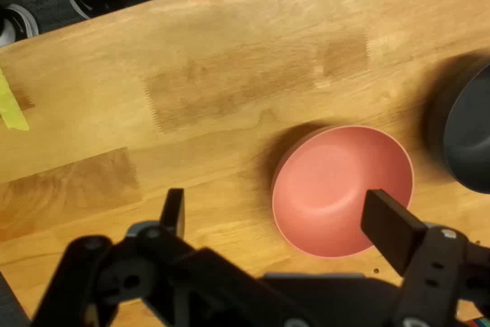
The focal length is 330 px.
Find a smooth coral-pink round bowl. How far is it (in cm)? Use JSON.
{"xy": [331, 181], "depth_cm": 45.3}
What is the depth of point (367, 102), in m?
0.425
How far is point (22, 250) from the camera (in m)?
0.457
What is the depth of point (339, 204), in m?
0.464
